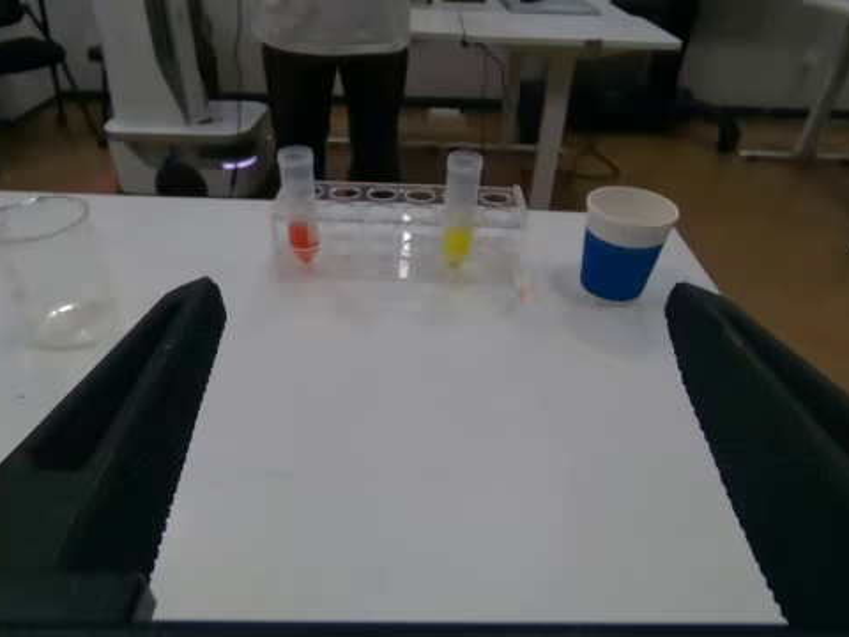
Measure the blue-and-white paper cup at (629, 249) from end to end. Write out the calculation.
True span ~ 10.5 cm
Endpoints: (625, 302), (634, 187)
Span in pixels = sqrt((634 - 625)**2 + (302 - 187)**2) = 115 px
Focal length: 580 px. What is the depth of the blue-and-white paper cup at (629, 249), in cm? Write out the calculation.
Distance = focal length * true span / span in pixels = 580 * 10.5 / 115 = 53.0 cm
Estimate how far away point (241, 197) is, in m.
2.259
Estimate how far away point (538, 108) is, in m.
2.860
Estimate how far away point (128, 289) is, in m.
0.553
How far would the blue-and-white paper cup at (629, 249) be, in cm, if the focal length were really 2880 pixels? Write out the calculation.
Distance = focal length * true span / span in pixels = 2880 * 10.5 / 115 = 263.0 cm
